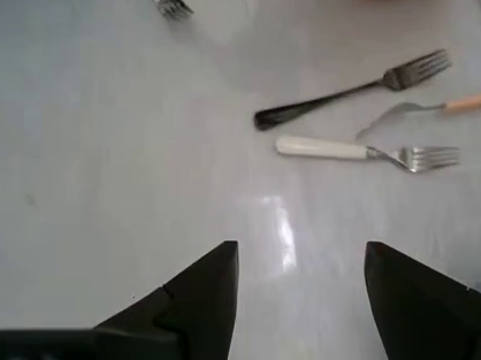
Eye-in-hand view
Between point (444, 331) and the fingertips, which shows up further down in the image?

Point (444, 331) is further down in the image.

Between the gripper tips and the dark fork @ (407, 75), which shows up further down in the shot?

The gripper tips are further down in the shot.

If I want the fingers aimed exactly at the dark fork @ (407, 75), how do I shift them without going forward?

Translate 13 cm to the right and 4 cm up.

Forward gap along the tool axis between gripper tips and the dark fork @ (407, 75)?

Estimated 29 cm.

